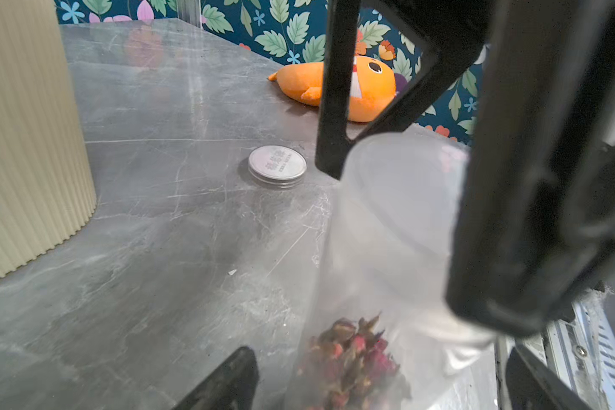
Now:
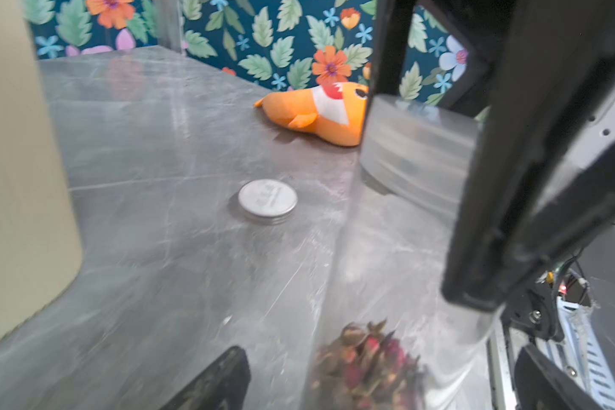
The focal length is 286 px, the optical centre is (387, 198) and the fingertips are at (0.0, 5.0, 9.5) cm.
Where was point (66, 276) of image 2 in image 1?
[78, 220]
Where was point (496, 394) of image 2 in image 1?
[500, 368]
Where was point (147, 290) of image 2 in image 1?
[156, 238]
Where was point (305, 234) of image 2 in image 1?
[313, 200]
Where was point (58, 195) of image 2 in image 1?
[75, 146]
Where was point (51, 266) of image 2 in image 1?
[64, 205]
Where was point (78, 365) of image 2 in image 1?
[86, 300]
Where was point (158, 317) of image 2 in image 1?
[165, 264]
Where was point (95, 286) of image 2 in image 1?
[106, 231]
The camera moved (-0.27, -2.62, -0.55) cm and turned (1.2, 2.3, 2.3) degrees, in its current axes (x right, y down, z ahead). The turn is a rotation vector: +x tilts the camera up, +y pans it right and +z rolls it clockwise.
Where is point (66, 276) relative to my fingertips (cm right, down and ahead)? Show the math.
Same point in image 1: (78, 220)
Lens distortion: small, but non-square pixels can throw off triangulation
Depth ≈ 21.1 cm
Right of the camera ≈ -23.8 cm
Down from the camera ≈ 5.4 cm
From the fingertips = (right, down, depth) - fingertips = (-23.8, 5.4, 21.1) - (0.0, 5.0, 9.5) = (-23.8, 0.4, 11.6) cm
Between the fingers? no
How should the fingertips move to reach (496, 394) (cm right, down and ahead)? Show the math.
Same point in image 1: (500, 368)
Lens distortion: small
Corrected for the turn = (500, 368) rotated by (-1.2, -2.3, -2.3) degrees = (495, 369)
Disparity in y = 369 - 394 = -25 px
Pixels from centre = 369 - 198 = 171 px
Depth = (focal length * move down - pixels from centre * move ahead) / disparity = (286 * (-2.62) - 171 * (-0.55)) / (-25) = (-749.32 - (-94.05)) / (-25) = -655.27 / (-25) = 26.2 cm
Right of the camera ≈ 10.0 cm
Down from the camera ≈ 16.9 cm
From the fingertips = (right, down, depth) - fingertips = (10.0, 16.9, 26.2) - (0.0, 5.0, 9.5) = (10.0, 11.9, 16.7) cm
Between the fingers? no
